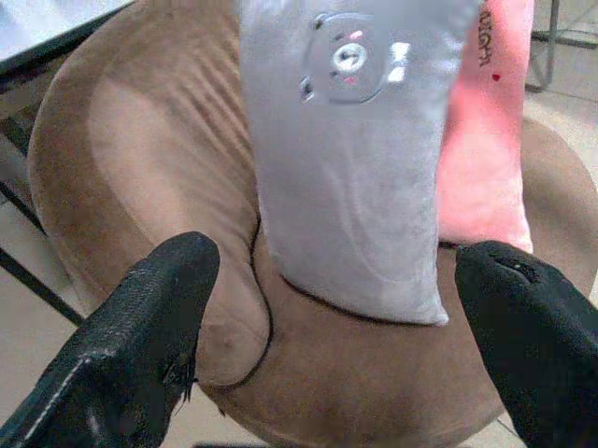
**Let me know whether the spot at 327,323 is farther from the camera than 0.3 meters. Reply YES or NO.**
YES.

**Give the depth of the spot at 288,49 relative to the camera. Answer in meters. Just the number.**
0.337

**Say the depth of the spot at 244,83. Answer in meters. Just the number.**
0.379

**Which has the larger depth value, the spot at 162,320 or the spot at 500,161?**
spot at 500,161

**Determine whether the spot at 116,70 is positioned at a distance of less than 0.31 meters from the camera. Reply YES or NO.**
NO.

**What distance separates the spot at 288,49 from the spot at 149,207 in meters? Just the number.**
0.225

